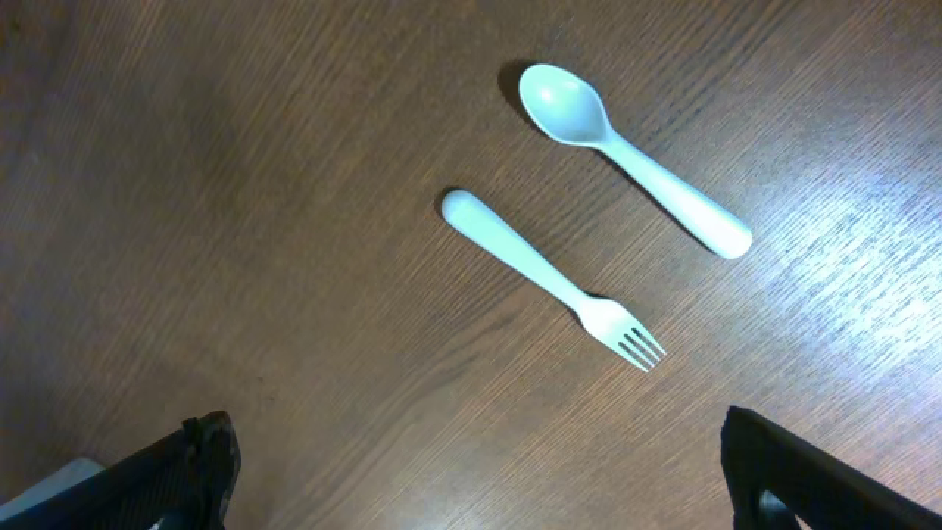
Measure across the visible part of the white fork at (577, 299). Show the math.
Actual size ≈ 16.7 cm
Edges: (444, 199), (659, 360)
Size in pixels = √((659 - 444)² + (360 - 199)²) = 269 px
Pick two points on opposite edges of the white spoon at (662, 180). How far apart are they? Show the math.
Actual size ≈ 15.8 cm
Edges: (523, 76), (748, 245)
Size in pixels = √((748 - 523)² + (245 - 76)²) = 281 px
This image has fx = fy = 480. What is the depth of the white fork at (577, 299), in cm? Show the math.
Distance = focal length · actual size / size in pixels = 480 · 16.7 / 269 = 29.8 cm
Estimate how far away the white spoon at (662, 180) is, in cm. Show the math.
Distance = focal length · actual size / size in pixels = 480 · 15.8 / 281 = 27.0 cm
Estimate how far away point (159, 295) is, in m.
0.324
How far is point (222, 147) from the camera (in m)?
0.292
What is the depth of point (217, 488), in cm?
8.8
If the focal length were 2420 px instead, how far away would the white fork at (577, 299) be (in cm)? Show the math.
Distance = focal length · actual size / size in pixels = 2420 · 16.7 / 269 = 150.2 cm
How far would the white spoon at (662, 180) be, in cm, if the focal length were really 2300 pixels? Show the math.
Distance = focal length · actual size / size in pixels = 2300 · 15.8 / 281 = 129.3 cm
